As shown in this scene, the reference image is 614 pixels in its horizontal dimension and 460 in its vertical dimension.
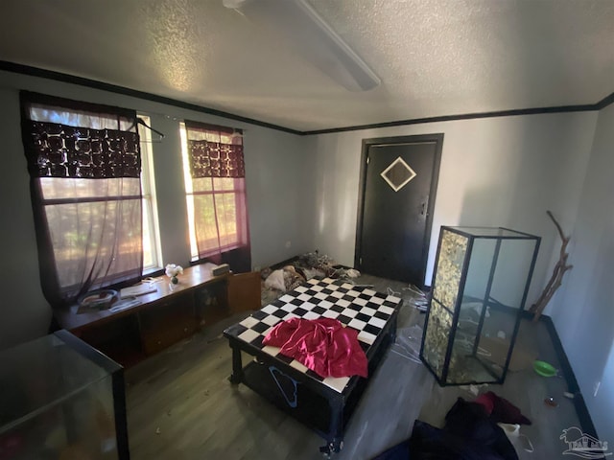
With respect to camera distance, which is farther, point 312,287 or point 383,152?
point 383,152

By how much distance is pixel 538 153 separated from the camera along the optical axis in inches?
97.7

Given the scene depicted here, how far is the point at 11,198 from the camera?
1586 millimetres

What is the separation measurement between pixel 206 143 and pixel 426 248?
2.93m

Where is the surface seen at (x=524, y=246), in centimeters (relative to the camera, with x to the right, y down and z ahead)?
(236, 18, 264)

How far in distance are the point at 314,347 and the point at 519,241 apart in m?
2.59

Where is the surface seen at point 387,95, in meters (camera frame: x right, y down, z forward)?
(0.69, -1.16, 2.10)

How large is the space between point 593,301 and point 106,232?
367 centimetres

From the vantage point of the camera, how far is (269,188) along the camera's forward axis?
354cm

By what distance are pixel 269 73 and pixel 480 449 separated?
8.18 ft

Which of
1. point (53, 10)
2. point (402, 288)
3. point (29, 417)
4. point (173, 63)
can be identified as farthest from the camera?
point (402, 288)

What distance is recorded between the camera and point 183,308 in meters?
2.23

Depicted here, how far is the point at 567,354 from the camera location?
1.97 metres

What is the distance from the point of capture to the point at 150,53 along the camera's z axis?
1.41 metres

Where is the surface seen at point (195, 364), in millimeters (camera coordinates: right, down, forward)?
(-890, 1073, 1941)

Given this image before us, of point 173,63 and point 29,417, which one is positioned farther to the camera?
point 173,63

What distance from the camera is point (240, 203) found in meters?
3.03

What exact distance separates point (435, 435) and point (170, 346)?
205cm

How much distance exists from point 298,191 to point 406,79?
8.36 feet

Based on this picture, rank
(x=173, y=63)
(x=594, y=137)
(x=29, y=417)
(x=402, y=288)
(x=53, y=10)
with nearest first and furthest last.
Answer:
(x=29, y=417) → (x=53, y=10) → (x=173, y=63) → (x=594, y=137) → (x=402, y=288)

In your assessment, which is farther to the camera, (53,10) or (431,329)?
(431,329)

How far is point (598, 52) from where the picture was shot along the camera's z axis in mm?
1305

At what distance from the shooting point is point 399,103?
2.35 m
